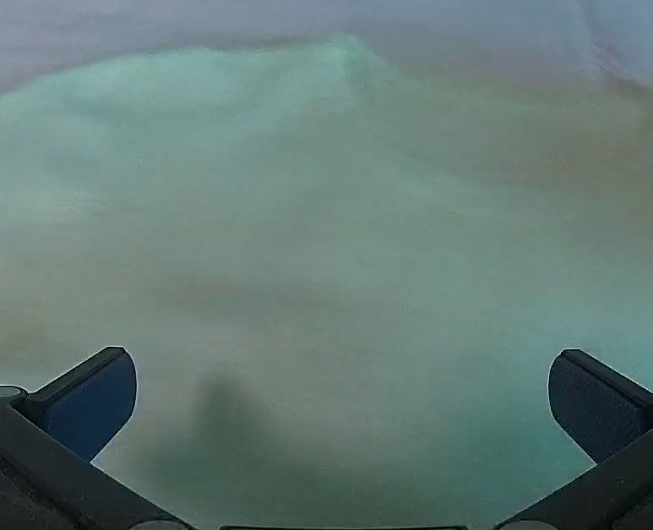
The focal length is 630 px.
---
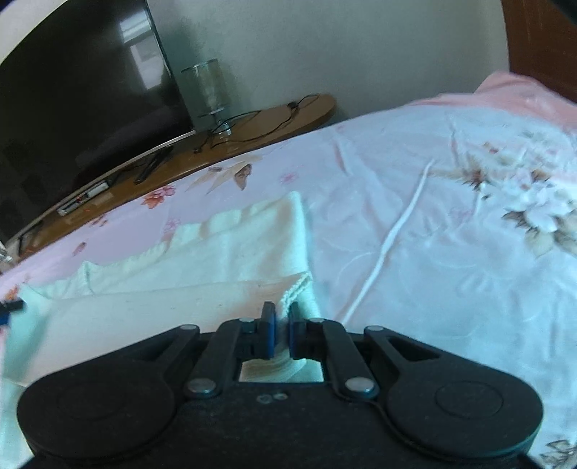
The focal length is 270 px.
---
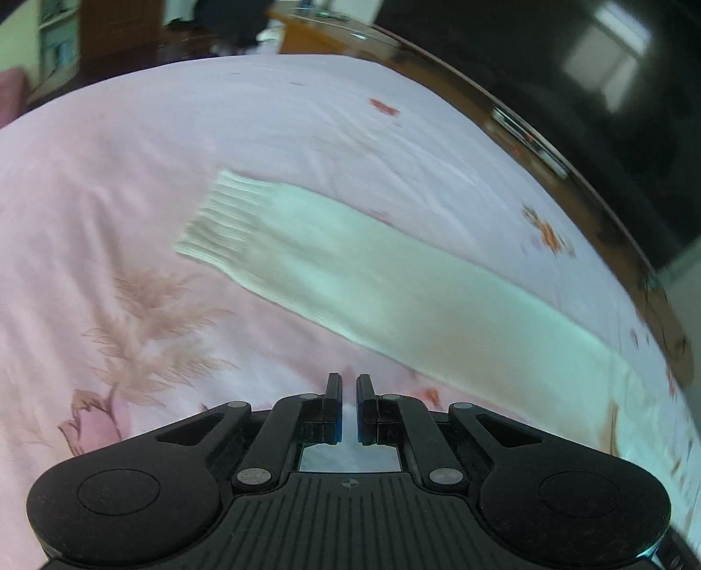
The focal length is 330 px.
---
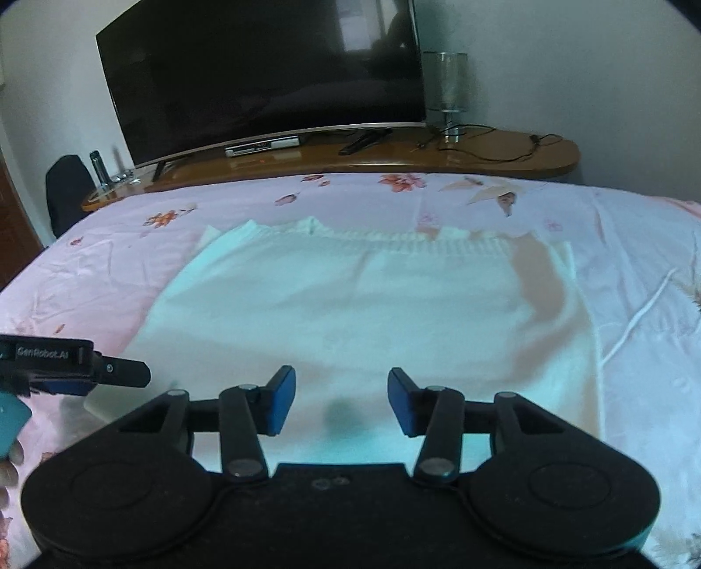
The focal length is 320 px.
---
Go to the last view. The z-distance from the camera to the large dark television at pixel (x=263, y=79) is 80 cm.
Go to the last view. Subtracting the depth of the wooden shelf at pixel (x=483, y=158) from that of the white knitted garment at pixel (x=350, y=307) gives -46 cm.
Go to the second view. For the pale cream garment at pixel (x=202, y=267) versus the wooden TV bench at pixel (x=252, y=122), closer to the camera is the pale cream garment.
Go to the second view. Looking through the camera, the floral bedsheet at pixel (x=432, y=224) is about 20 cm away.
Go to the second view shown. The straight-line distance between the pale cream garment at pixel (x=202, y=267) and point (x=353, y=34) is 114 cm.
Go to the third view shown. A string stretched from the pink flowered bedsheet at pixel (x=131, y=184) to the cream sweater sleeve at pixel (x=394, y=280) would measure 18 cm.
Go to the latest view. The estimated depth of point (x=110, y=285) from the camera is 36 cm.
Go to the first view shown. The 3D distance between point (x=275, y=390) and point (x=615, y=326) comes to 12 cm.
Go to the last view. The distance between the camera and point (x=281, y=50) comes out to 72 cm.
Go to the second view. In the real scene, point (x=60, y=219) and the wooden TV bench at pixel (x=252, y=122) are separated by 89 cm, point to point.
